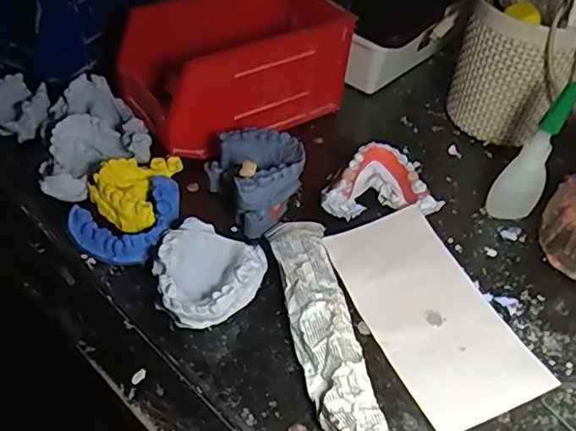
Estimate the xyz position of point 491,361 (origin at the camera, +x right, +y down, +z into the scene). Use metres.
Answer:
(0.115, 0.082, 0.317)

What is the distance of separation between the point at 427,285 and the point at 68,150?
26.8 centimetres

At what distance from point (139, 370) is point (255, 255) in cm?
9.6

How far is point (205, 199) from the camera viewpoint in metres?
0.413

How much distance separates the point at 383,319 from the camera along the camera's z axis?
1.112ft

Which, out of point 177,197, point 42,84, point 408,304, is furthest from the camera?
point 42,84

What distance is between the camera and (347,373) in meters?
0.292

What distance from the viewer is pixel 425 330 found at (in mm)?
336

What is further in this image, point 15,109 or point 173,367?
point 15,109

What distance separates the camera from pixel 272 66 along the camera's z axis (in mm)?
418

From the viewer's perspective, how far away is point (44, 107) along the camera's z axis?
1.430 feet

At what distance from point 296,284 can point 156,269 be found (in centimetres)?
8.5

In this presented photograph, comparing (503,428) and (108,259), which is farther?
(108,259)

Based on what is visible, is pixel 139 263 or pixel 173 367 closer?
pixel 173 367

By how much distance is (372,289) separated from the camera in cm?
35.3

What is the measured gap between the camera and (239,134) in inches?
15.70

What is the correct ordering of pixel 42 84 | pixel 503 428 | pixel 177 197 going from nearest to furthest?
pixel 503 428, pixel 177 197, pixel 42 84

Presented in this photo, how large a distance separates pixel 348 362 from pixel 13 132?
0.303 meters

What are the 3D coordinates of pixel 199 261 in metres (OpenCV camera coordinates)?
(-0.055, 0.029, 0.341)

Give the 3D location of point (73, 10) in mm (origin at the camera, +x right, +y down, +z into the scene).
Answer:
(-180, -171, 457)

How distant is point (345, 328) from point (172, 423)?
10.7 cm

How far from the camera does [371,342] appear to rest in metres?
0.334

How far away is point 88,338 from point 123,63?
0.725ft
